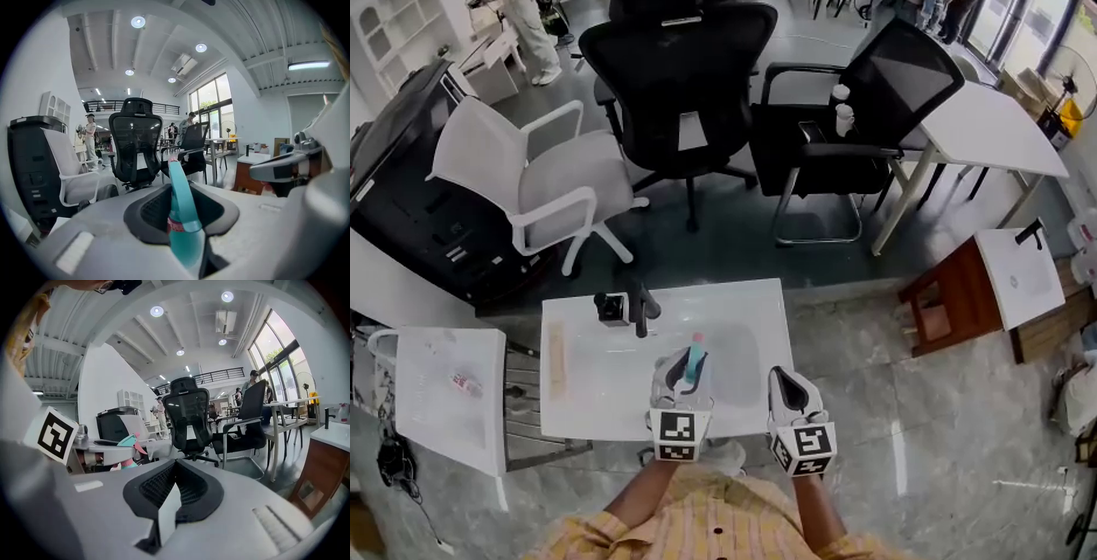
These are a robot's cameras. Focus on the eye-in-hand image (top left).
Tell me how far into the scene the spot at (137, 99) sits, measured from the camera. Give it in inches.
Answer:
25.5 inches.
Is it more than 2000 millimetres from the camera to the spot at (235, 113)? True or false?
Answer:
True.
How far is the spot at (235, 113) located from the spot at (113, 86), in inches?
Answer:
275.6 inches.
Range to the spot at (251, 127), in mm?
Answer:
2580 millimetres.
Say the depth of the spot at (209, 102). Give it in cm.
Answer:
429.7 centimetres.
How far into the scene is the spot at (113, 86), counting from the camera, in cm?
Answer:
392.2 centimetres.
